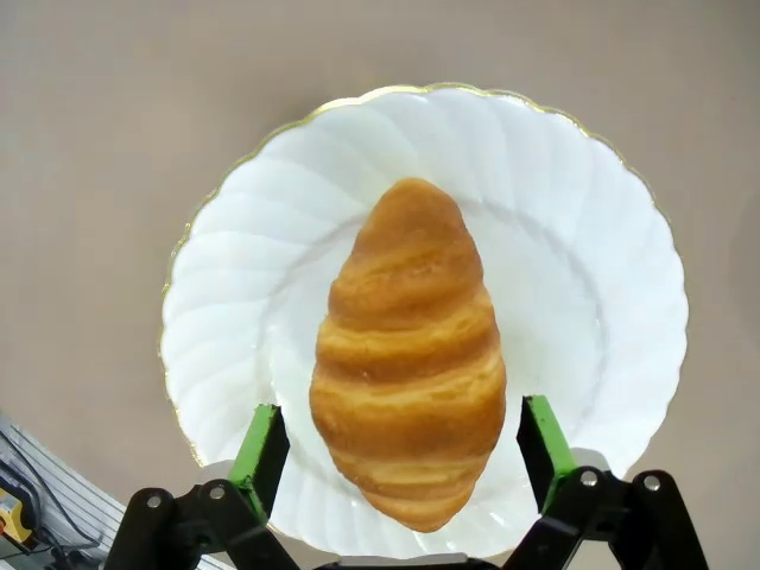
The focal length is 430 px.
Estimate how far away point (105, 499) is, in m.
0.418
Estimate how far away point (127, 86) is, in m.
0.136
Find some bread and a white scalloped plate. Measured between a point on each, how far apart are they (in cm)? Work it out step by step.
Bread: pixel (407, 392), depth ≈ 12.4 cm
White scalloped plate: pixel (582, 264), depth ≈ 14.7 cm
Gap in the image plane ≈ 7.8 cm
Depth gap = 14.7 - 12.4 = 2.3 cm
Straight-line distance = √(gap in the image plane² + depth gap²) = √(7.8² + 2.3²) = 8.1 cm
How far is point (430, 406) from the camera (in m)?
0.123
